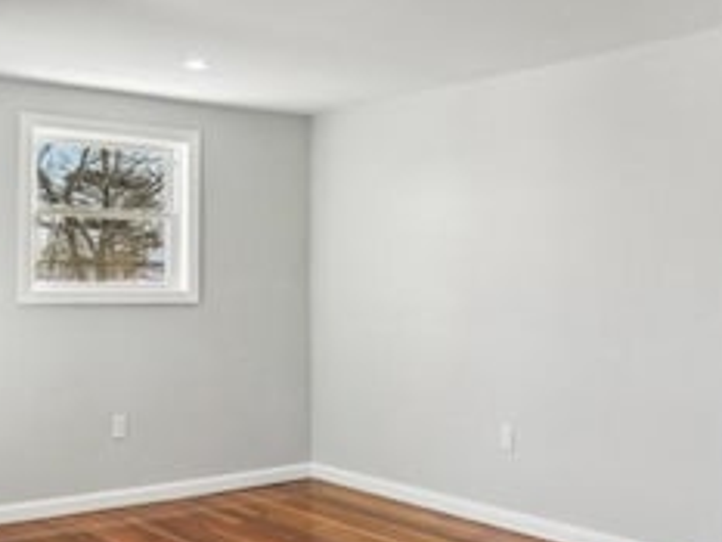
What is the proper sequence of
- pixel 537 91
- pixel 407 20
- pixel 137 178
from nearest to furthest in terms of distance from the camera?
pixel 407 20 < pixel 537 91 < pixel 137 178

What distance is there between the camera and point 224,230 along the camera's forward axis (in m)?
6.32

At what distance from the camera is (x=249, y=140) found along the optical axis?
6.43 m

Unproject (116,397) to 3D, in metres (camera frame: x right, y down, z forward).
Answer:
(-1.39, 0.74, 5.87)

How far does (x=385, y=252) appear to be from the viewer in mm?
6063

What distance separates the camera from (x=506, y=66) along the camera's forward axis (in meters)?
5.10

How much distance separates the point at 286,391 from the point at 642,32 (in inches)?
132

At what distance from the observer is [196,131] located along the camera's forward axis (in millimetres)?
6194

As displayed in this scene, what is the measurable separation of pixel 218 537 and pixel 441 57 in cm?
267

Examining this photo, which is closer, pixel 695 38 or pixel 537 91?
pixel 695 38

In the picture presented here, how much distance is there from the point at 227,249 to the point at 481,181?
1.78 metres

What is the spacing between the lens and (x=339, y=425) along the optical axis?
21.0 ft

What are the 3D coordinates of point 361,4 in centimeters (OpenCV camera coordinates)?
(1, -107, 406)

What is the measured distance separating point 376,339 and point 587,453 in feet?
5.75

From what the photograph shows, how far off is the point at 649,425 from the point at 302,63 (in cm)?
247

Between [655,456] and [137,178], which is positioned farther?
[137,178]

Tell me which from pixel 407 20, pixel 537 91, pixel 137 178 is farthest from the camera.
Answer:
pixel 137 178

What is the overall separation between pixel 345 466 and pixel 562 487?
1.84 metres

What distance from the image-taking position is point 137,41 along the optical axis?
185 inches

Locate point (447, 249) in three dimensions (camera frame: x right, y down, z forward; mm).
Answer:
(505, -118, 5630)

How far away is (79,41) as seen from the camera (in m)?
4.72

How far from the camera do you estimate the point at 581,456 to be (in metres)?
4.79
